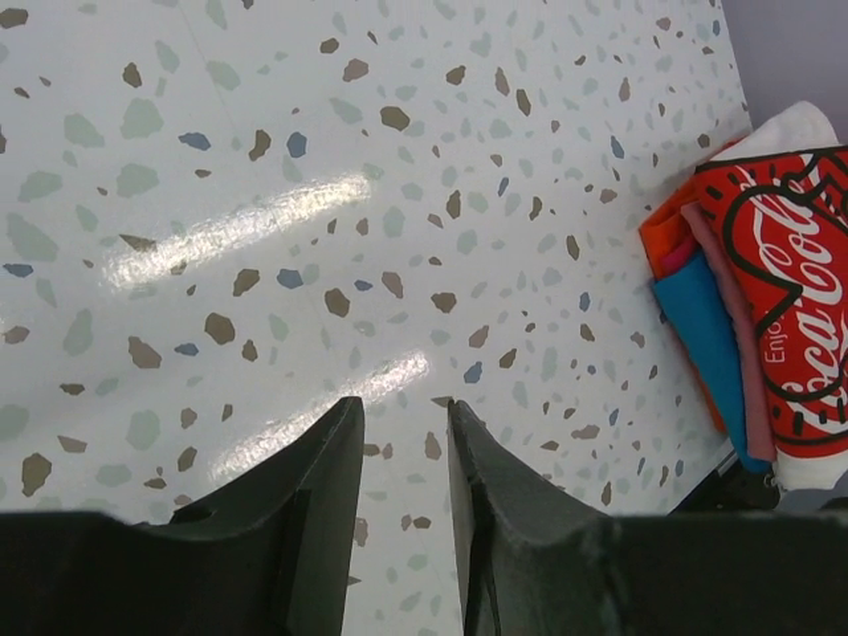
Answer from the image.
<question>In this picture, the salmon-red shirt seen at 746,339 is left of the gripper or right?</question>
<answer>right</answer>
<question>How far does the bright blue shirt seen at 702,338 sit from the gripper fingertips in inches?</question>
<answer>14.5</answer>
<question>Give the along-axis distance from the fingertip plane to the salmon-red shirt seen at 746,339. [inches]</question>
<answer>7.2</answer>
